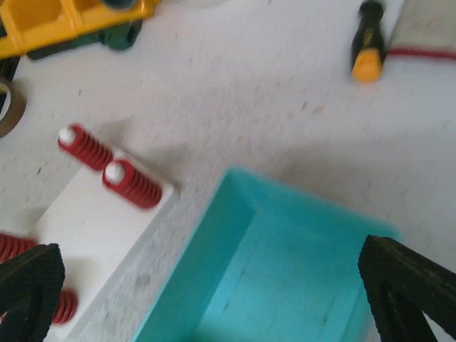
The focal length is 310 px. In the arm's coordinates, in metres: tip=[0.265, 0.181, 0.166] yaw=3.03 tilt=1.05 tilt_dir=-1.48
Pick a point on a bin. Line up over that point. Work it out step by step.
Bin: pixel (298, 195)
Spot straight below the gripper: (284, 302)
Error right in the picture ~ 0.025 m
Error up in the picture ~ 0.052 m
Picture right, in the arm's axes = (cos(yaw), sin(yaw)) = (cos(3.03), sin(3.03)) = (-0.994, 0.111)
Picture up, in the arm's axes = (-sin(yaw), cos(yaw)) = (-0.111, -0.994)
Move = error right * picture right + error up * picture up = 0.025 * (-0.994, 0.111) + 0.052 * (-0.111, -0.994) = (-0.031, -0.049) m
Goal = tip + move = (0.265, 0.181) + (-0.031, -0.049) = (0.234, 0.132) m
Distance to move = sqrt((-0.031)**2 + (-0.049)**2) = 0.058 m
Lined up before the move (within 0.02 m)? 0.058 >= 0.02, so no
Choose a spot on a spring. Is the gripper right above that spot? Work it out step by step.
Spring: pixel (133, 183)
Spot straight below the gripper: (284, 302)
Error right in the picture ~ -0.101 m
Error up in the picture ~ 0.085 m
Picture right, in the arm's axes = (cos(yaw), sin(yaw)) = (cos(3.03), sin(3.03)) = (-0.994, 0.111)
Picture up, in the arm's axes = (-sin(yaw), cos(yaw)) = (-0.111, -0.994)
Move = error right * picture right + error up * picture up = -0.101 * (-0.994, 0.111) + 0.085 * (-0.111, -0.994) = (0.091, -0.096) m
Goal = tip + move = (0.265, 0.181) + (0.091, -0.096) = (0.356, 0.085) m
Distance to move = sqrt(0.091**2 + (-0.096)**2) = 0.132 m
Lined up (within 0.02 m)? 0.132 >= 0.02, so no
